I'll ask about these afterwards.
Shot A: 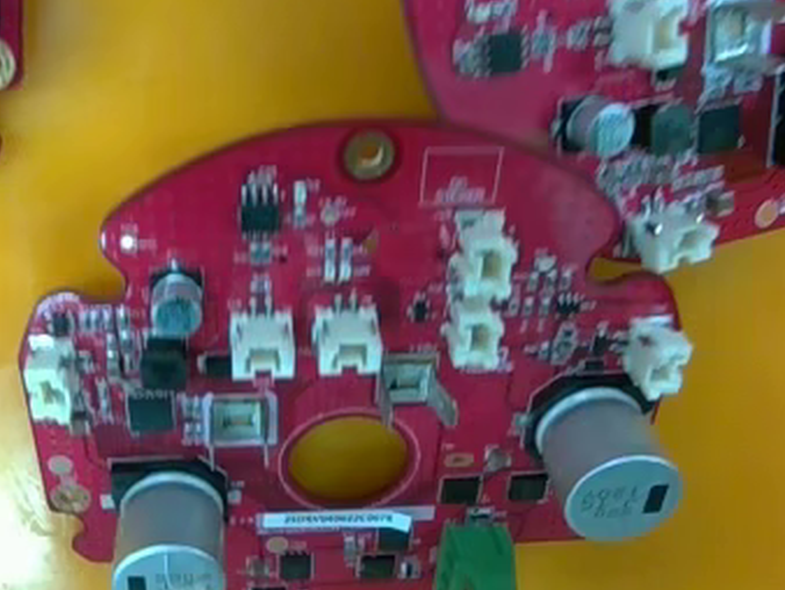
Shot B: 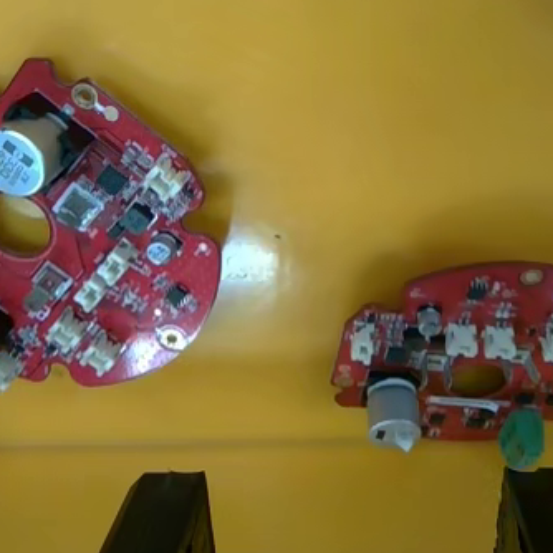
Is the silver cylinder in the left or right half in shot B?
right
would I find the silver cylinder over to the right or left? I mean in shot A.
right
